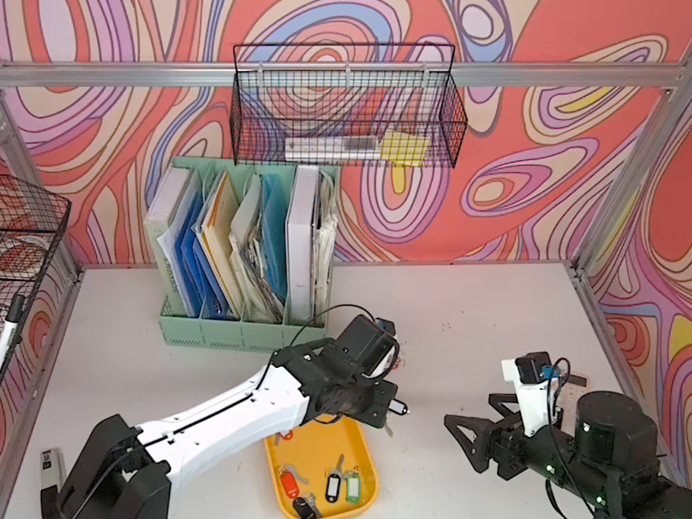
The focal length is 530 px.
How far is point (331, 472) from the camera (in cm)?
91.2
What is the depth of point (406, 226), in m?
1.199
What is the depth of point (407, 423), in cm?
97.8
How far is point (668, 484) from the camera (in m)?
0.536
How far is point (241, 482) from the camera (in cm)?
91.9
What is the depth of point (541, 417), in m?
0.623
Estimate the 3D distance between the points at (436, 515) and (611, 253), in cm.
71.7
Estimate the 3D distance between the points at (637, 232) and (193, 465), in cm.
101.7
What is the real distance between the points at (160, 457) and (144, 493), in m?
0.036
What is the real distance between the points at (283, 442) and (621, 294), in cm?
77.7
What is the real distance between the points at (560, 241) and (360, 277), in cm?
47.1
